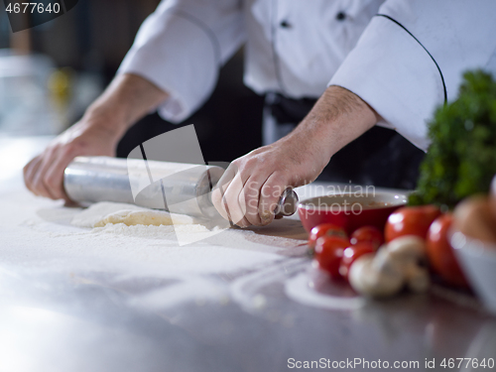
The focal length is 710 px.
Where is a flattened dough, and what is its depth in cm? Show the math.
Pixel: (126, 215)
Endpoints: (75, 215), (193, 218)
Size in pixels = sqrt((193 - 75)**2 + (218 - 215)**2) = 118 px
Real size ~ 17.2 cm
Depth = focal length * real size / size in pixels = 710 * 17.2 / 118 = 103.5 cm
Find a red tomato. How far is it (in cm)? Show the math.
Pixel: (443, 252)
Endpoints: (435, 219), (452, 285)
Size in pixels = sqrt((452 - 435)**2 + (285 - 219)**2) = 68 px
Real size ~ 6.6 cm
Depth = focal length * real size / size in pixels = 710 * 6.6 / 68 = 68.9 cm
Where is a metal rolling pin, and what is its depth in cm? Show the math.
Pixel: (151, 185)
Endpoints: (63, 177), (296, 200)
Size in pixels = sqrt((296 - 63)**2 + (200 - 177)**2) = 234 px
Real size ~ 34.9 cm
Depth = focal length * real size / size in pixels = 710 * 34.9 / 234 = 105.9 cm
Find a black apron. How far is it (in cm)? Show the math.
Pixel: (354, 157)
Endpoints: (265, 113), (418, 177)
Size in pixels = sqrt((418 - 265)**2 + (177 - 113)**2) = 166 px
Real size ~ 32.4 cm
Depth = focal length * real size / size in pixels = 710 * 32.4 / 166 = 138.6 cm
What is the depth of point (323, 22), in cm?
127.2
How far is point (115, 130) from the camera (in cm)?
136.1
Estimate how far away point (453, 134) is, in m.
0.710
